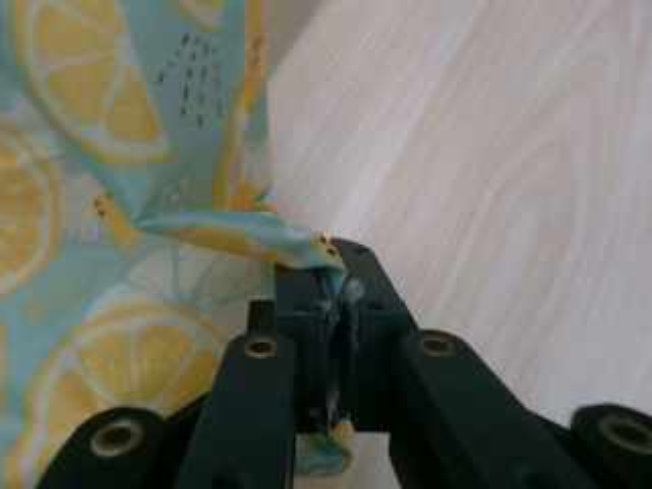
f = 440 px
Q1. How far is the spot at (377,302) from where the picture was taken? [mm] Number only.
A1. 81

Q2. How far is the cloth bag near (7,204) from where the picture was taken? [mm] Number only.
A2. 139

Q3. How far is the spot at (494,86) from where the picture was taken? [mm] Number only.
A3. 171

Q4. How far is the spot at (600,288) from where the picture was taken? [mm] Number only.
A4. 145

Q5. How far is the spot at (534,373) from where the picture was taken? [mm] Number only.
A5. 135

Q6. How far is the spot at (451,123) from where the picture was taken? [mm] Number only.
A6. 164

